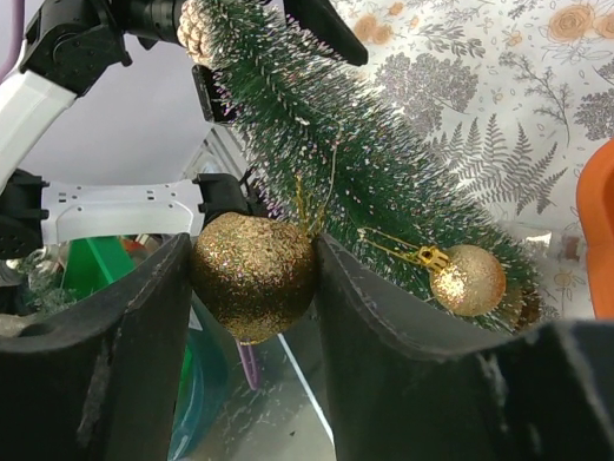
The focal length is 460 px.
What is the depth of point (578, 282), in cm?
39.5
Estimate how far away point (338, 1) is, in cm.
74.0
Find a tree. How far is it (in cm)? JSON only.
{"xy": [323, 133], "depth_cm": 23.0}
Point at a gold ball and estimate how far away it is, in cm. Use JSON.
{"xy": [255, 277], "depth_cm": 12.6}
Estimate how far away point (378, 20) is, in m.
0.661
